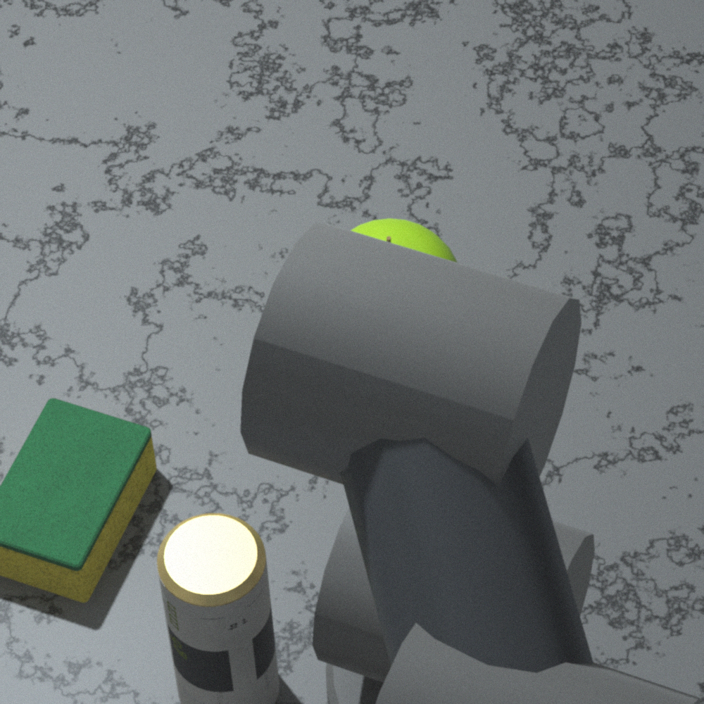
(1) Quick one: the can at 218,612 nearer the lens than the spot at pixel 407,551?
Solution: no
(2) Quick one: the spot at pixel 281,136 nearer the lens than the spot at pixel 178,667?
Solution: no
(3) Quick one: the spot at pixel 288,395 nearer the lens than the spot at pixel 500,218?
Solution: yes
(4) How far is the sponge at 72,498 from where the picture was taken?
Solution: Approximately 1.45 meters.
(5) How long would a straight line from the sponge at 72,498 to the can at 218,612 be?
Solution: Straight line: 0.17 meters.
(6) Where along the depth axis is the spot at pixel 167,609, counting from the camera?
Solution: It's 1.32 meters away.
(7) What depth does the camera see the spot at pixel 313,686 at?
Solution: Around 1.42 meters.
